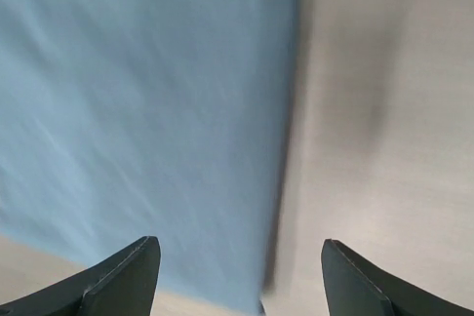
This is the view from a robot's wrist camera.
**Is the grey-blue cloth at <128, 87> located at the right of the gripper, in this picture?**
No

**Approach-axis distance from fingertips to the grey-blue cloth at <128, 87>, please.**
10.4 cm

